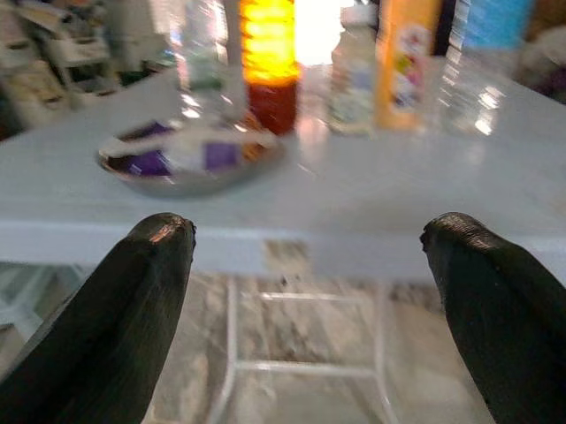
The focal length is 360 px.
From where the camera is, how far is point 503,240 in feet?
0.252

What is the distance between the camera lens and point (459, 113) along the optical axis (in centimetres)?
40.3

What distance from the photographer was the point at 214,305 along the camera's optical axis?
1.109 meters

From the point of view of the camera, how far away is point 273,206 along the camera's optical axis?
263mm

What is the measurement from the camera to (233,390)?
873mm

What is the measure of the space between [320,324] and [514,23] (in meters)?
0.865

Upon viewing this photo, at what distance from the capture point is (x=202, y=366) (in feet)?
3.070

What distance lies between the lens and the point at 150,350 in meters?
0.070

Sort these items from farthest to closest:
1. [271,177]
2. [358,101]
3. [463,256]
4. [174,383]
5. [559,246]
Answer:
[174,383] → [358,101] → [271,177] → [559,246] → [463,256]

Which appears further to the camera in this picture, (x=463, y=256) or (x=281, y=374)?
(x=281, y=374)

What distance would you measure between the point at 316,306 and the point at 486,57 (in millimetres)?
857

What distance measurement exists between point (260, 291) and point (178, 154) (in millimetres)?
892

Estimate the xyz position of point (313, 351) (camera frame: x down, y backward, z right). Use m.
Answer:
(0.389, -0.952, 0.082)

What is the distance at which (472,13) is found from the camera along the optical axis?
0.354 m

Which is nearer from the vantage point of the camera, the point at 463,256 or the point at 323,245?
the point at 463,256

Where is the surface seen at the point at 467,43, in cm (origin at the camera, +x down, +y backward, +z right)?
(-16.9, -36.9, 19.2)

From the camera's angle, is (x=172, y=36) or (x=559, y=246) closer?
(x=559, y=246)

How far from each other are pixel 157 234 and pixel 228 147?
0.236 m

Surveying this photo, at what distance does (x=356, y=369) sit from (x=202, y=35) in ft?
2.411

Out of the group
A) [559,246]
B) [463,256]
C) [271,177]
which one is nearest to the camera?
[463,256]

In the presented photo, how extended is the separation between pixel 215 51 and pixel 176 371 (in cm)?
83.6

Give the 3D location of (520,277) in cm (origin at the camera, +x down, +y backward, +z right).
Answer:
(1.3, -6.6, 4.4)

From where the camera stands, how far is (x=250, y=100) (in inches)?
15.79
